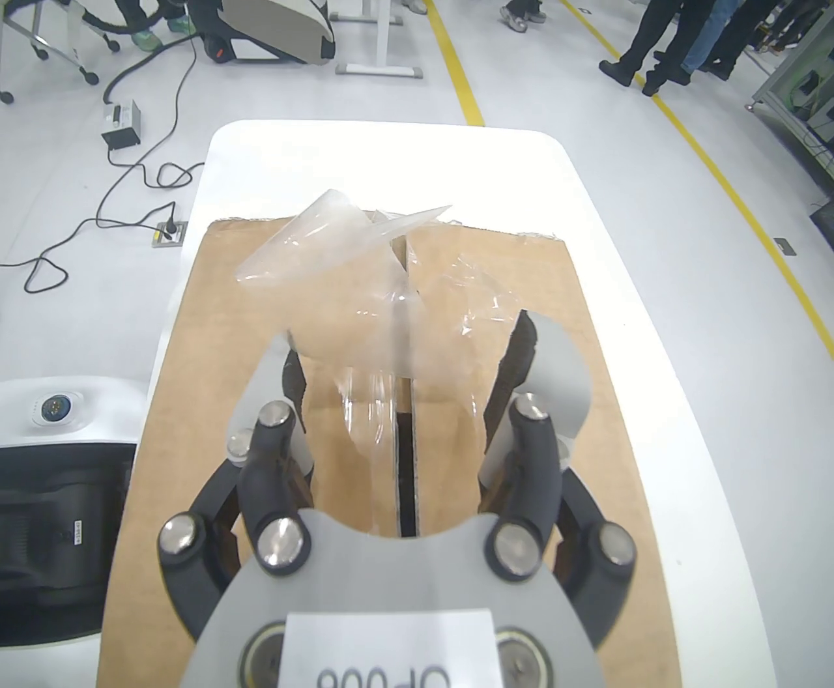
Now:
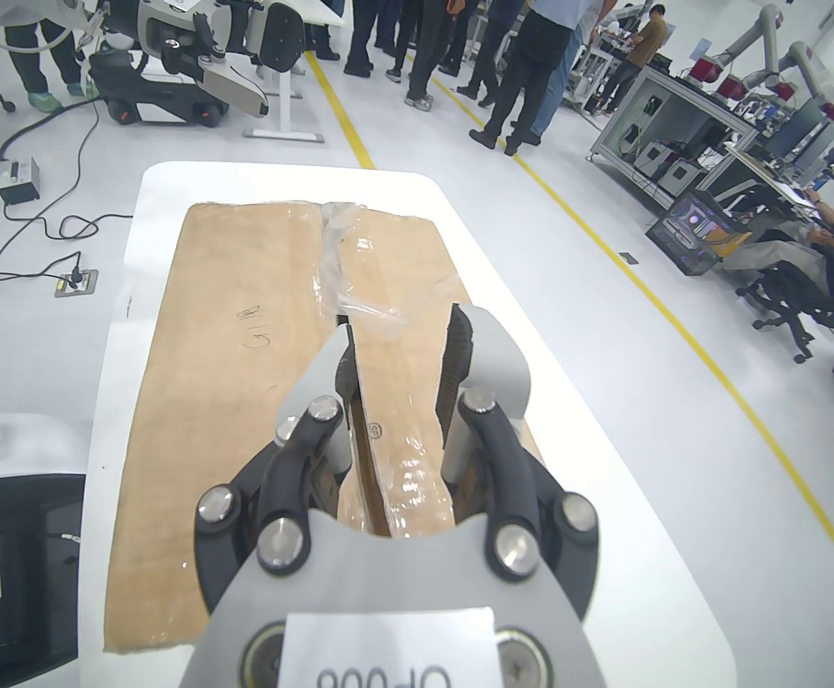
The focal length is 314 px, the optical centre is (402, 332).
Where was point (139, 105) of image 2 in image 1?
[234, 42]
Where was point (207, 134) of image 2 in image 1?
[300, 72]
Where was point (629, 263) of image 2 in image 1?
[783, 252]
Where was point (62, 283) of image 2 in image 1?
[158, 234]
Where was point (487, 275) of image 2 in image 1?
[622, 297]
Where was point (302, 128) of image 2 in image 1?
[400, 62]
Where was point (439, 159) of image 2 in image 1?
[556, 99]
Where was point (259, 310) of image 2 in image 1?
hidden
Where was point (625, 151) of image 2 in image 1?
[799, 104]
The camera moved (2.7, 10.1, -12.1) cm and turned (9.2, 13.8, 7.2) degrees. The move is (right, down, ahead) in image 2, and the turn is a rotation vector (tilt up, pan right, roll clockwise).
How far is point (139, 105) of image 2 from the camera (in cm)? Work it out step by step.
In image 1: (234, 42)
Lens distortion: too large to triangulate
Depth ~ 156.1 cm
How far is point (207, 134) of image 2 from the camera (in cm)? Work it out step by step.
In image 1: (300, 72)
Lens distortion: too large to triangulate
Depth ~ 171.7 cm
